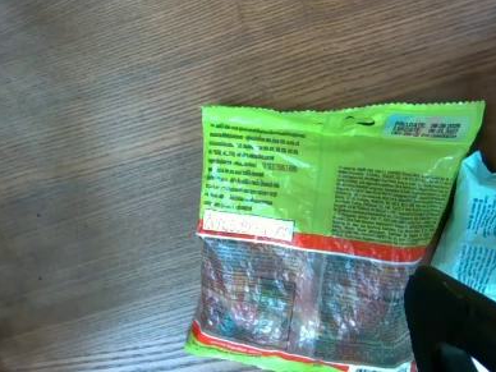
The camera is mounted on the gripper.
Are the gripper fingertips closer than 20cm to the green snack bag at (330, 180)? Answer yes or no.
Yes
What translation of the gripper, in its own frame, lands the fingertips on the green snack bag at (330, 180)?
6.8cm right, 4.3cm down, 11.8cm forward
